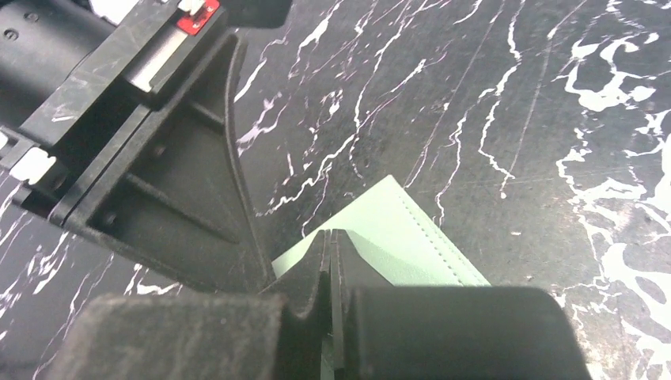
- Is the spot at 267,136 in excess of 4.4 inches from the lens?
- yes
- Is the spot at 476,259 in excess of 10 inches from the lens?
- no
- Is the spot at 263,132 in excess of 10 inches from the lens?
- no
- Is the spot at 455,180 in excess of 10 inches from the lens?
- no
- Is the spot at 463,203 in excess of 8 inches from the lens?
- no
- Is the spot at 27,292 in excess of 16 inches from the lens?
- no
